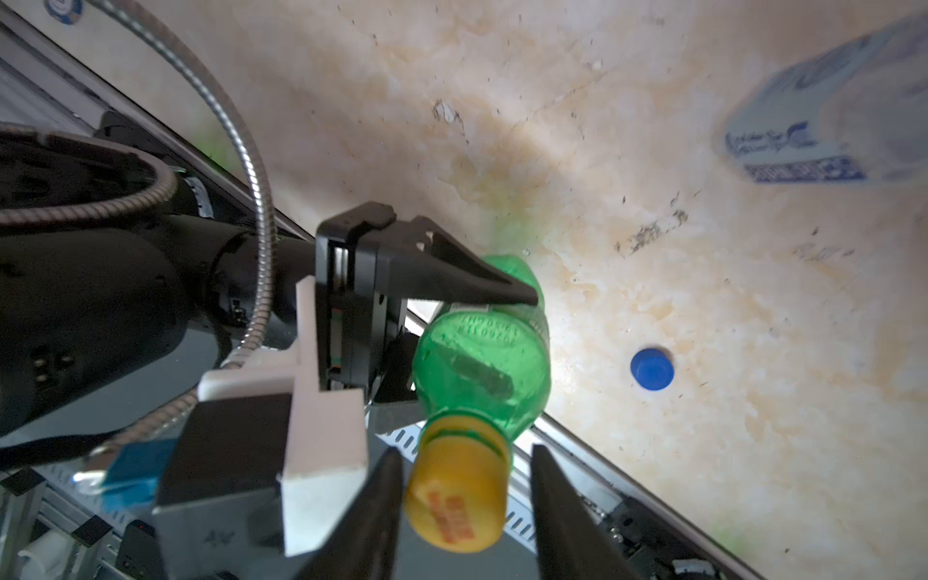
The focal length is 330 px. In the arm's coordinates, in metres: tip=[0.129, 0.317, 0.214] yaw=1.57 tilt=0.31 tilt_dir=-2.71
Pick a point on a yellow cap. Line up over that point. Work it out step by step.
Yellow cap: pixel (457, 494)
Spot straight below the gripper: (469, 470)
Gap right in the picture ~ -0.002 m
Gap up in the picture ~ 0.001 m
Picture right, in the arm's axes = (cos(yaw), sin(yaw)) = (cos(1.57), sin(1.57)) = (0.001, 1.000)
Picture up, in the arm's axes = (-sin(yaw), cos(yaw)) = (-1.000, 0.001)
Move = gap right * picture right + gap up * picture up = -0.002 * (0.001, 1.000) + 0.001 * (-1.000, 0.001) = (-0.001, -0.002) m
Goal = tip + move = (0.129, 0.317) + (-0.001, -0.002) = (0.128, 0.315) m
Length of the move = sqrt((-0.001)**2 + (-0.002)**2) = 0.002 m
Lined up before the move (within 0.02 m)? 0.002 < 0.02, so yes
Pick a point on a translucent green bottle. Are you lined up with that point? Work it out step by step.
Translucent green bottle: pixel (482, 361)
Spot straight below the gripper: (469, 470)
Gap right in the picture ~ 0.000 m
Gap up in the picture ~ 0.016 m
Picture right, in the arm's axes = (cos(yaw), sin(yaw)) = (cos(1.57), sin(1.57)) = (0.001, 1.000)
Picture up, in the arm's axes = (-sin(yaw), cos(yaw)) = (-1.000, 0.001)
Move = gap right * picture right + gap up * picture up = 0.000 * (0.001, 1.000) + 0.016 * (-1.000, 0.001) = (-0.016, 0.000) m
Goal = tip + move = (0.129, 0.317) + (-0.016, 0.000) = (0.113, 0.317) m
Length of the move = sqrt((-0.016)**2 + 0.000**2) = 0.016 m
Lined up (within 0.02 m)? 0.016 < 0.02, so yes
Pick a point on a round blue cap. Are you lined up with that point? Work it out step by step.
Round blue cap: pixel (651, 368)
Spot straight below the gripper: (469, 470)
Gap right in the picture ~ 0.132 m
Gap up in the picture ~ -0.049 m, after correcting for the viewing angle (in raw pixels, the point is above the landing spot)
Picture right, in the arm's axes = (cos(yaw), sin(yaw)) = (cos(1.57), sin(1.57)) = (0.001, 1.000)
Picture up, in the arm's axes = (-sin(yaw), cos(yaw)) = (-1.000, 0.001)
Move = gap right * picture right + gap up * picture up = 0.132 * (0.001, 1.000) + (-0.049) * (-1.000, 0.001) = (0.049, 0.132) m
Goal = tip + move = (0.129, 0.317) + (0.049, 0.132) = (0.178, 0.449) m
Length of the move = sqrt(0.049**2 + 0.132**2) = 0.141 m
Lined up (within 0.02 m)? 0.141 >= 0.02, so no
